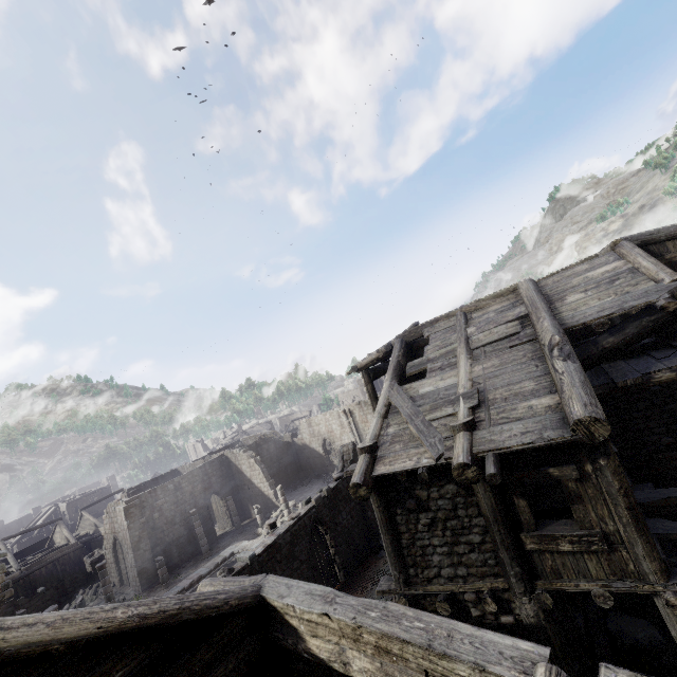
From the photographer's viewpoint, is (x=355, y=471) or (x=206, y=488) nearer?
(x=355, y=471)

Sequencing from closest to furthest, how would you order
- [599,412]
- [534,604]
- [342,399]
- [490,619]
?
[599,412] → [534,604] → [490,619] → [342,399]

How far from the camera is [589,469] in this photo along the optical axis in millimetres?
6223

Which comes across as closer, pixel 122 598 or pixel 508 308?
pixel 508 308

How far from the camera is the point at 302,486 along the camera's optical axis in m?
38.9

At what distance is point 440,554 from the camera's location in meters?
7.63

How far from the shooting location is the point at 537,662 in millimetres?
2750

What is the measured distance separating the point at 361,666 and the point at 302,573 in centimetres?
1328

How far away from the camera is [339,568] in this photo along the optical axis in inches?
674

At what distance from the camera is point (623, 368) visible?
8430 mm

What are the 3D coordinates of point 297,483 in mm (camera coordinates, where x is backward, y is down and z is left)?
(-39281, 16879, 4726)

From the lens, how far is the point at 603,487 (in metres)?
6.12

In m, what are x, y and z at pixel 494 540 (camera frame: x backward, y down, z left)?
(-6.93, 4.13, -3.19)

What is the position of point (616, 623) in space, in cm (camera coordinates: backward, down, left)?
(-852, 717, -699)

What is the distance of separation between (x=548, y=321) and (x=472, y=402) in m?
2.73

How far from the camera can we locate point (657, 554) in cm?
580

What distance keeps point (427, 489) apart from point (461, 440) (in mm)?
1686

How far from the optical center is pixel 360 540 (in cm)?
1864

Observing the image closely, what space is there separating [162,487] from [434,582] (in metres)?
29.6

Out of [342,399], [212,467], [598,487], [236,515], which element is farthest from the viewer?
[342,399]

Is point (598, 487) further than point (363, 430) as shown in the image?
No

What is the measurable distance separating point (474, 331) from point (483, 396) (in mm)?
2867

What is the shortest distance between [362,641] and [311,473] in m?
39.0
